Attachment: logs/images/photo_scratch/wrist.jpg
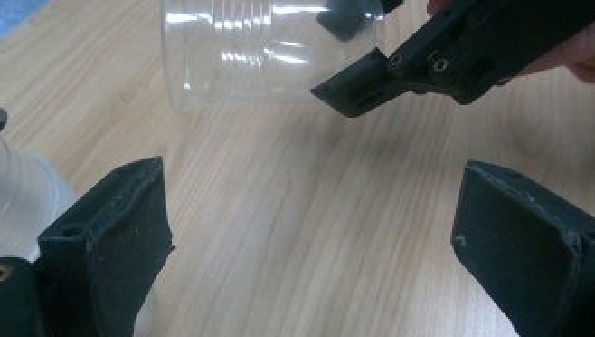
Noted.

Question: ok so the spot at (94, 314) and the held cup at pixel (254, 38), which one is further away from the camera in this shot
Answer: The held cup at pixel (254, 38).

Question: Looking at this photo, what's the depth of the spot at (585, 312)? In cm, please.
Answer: 7.1 cm.

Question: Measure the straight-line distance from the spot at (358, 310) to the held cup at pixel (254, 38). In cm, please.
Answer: 13.5 cm.

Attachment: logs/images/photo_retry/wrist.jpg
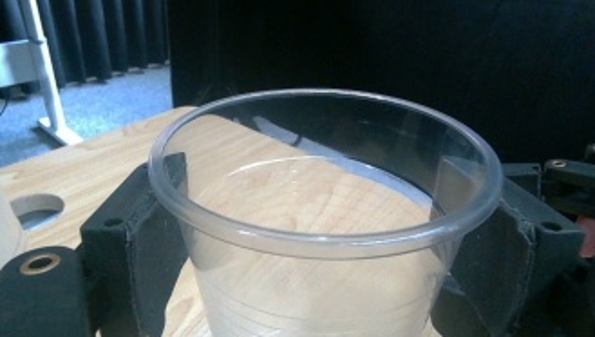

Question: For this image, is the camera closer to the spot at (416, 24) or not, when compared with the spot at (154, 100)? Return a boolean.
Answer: True

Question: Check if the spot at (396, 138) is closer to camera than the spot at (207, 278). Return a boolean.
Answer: False

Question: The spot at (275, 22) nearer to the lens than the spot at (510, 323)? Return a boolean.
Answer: False

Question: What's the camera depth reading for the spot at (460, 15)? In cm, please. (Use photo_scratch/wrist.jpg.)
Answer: 14.1 cm.

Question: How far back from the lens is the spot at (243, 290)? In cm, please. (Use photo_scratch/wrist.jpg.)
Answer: 20.0 cm.

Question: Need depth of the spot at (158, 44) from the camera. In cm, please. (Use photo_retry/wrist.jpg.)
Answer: 230.8 cm.

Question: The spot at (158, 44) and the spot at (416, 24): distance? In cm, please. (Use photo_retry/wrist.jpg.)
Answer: 172.5 cm.

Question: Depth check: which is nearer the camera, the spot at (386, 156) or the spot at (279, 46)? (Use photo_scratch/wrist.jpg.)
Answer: The spot at (279, 46).

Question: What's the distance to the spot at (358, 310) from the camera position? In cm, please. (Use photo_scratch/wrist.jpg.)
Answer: 19.0 cm.

